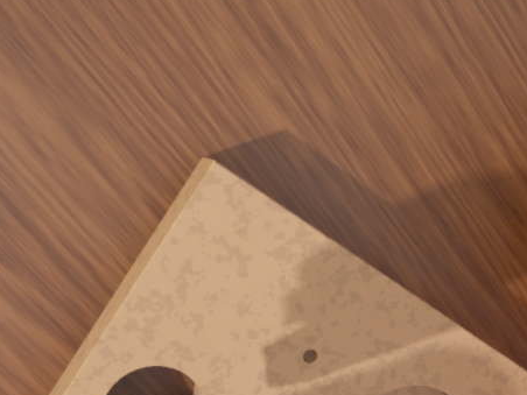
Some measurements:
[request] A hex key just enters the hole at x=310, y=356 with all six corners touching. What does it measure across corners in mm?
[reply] Roughly 5 mm
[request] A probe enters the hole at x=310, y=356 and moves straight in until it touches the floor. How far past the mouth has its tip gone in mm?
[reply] Roughly 4 mm
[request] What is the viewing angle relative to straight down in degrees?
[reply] Roughly 16 degrees
